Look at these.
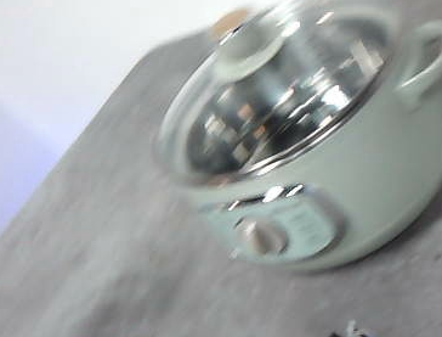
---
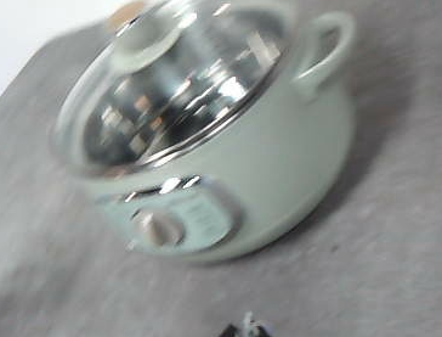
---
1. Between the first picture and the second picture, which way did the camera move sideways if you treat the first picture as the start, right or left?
right
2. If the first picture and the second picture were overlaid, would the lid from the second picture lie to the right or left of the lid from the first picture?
left
